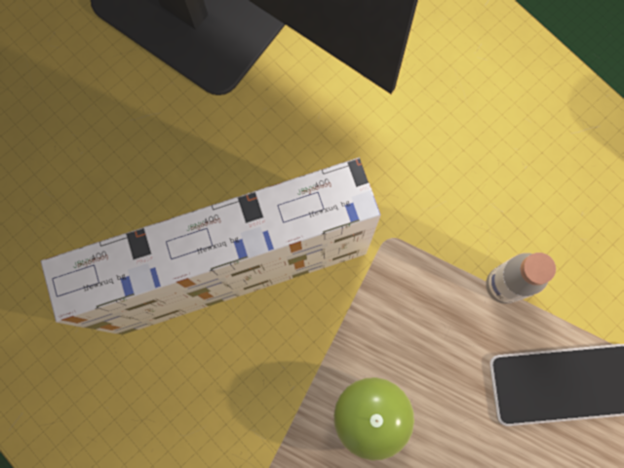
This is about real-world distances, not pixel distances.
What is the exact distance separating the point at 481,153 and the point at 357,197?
0.270 m

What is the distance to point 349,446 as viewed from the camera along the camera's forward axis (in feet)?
2.188

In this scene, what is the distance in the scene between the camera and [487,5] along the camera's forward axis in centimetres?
82.6

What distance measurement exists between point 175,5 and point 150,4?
57mm

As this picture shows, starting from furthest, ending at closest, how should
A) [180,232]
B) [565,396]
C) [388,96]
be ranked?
[388,96]
[565,396]
[180,232]

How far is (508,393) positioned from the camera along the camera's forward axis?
722mm

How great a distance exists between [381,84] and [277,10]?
0.432ft

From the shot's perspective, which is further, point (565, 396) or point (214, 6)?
point (214, 6)

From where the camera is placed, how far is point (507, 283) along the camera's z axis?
674 millimetres

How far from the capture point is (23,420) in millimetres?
732

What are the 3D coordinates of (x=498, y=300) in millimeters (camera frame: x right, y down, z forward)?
(208, 74, 742)

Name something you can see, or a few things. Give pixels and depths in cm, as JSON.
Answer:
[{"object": "box", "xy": [214, 252], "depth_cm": 57.1}, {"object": "bottle", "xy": [520, 277], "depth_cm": 65.1}]

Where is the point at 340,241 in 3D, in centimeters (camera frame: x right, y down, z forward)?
(2.7, 0.7, 63.4)

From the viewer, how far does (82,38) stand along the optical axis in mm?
825

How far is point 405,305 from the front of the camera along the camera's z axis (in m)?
0.751

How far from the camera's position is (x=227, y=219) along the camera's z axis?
57.6 centimetres

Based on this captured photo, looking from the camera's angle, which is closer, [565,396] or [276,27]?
[565,396]

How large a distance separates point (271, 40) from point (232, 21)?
0.175 feet
